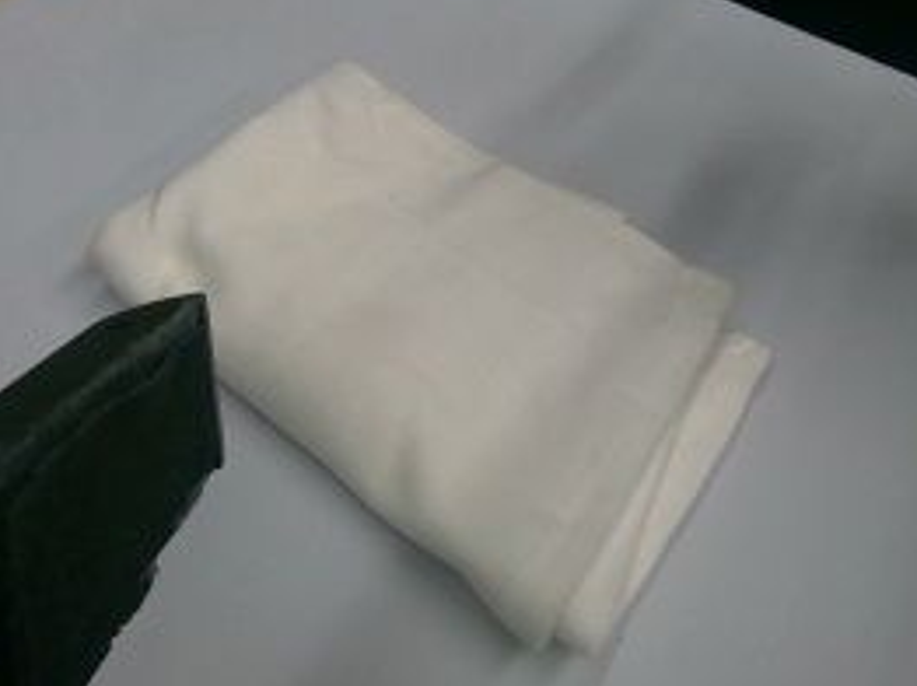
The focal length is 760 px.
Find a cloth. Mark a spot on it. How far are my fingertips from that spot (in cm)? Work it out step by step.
Where the fingertips would meet: pixel (579, 323), depth ≈ 11.4 cm
Cloth: pixel (470, 337), depth ≈ 24.8 cm
Forward = object depth − fingertip depth = 24.8 − 11.4 = 13.4 cm
Right of the fingertips ≈ -2.4 cm
Down from the fingertips ≈ 1.3 cm
Total distance = √(forward² + right² + down²) = √(13.4² + (-2.4)² + 1.3²) = 13.7 cm
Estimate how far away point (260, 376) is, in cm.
23.0
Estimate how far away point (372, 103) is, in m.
0.29
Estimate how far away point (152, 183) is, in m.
0.30
